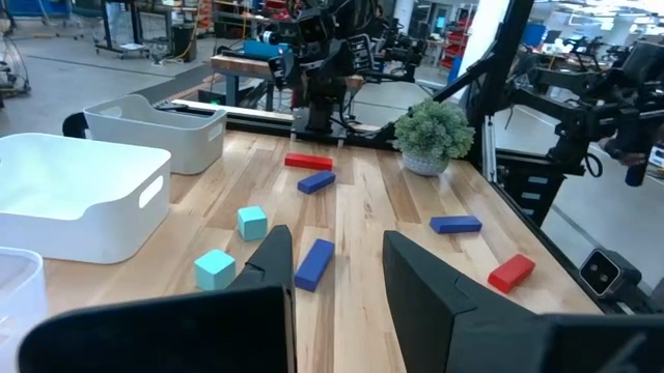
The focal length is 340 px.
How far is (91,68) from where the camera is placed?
12.999 ft

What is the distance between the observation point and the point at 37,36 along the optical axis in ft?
15.075

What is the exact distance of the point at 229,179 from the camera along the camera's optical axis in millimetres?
560

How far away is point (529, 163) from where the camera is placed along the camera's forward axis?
0.789 m

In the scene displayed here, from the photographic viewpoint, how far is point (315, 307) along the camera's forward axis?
1.125 ft

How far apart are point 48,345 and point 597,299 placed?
0.515 metres

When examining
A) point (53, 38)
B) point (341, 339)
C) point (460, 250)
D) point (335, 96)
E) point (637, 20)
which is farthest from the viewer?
point (53, 38)

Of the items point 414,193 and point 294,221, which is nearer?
point 294,221

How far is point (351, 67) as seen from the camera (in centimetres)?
58.0

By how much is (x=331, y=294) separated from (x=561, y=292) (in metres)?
0.290

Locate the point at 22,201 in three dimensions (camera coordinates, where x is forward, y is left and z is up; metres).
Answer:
(0.421, 0.395, -0.015)

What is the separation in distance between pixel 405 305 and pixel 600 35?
14.533 feet

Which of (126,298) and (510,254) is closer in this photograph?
(126,298)

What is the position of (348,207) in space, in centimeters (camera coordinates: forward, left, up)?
(52.8, -2.2, -2.9)

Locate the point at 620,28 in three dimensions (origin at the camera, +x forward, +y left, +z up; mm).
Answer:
(3137, -2703, 1521)

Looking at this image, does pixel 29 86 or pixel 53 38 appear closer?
pixel 29 86

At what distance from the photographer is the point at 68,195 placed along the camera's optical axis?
44.7cm

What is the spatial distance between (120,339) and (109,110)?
66.1 cm

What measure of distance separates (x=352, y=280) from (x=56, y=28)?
5.854 metres

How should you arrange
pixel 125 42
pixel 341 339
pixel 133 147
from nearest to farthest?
pixel 341 339 < pixel 133 147 < pixel 125 42

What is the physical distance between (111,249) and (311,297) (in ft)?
0.700

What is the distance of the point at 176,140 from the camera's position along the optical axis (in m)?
0.517

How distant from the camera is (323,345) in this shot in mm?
303
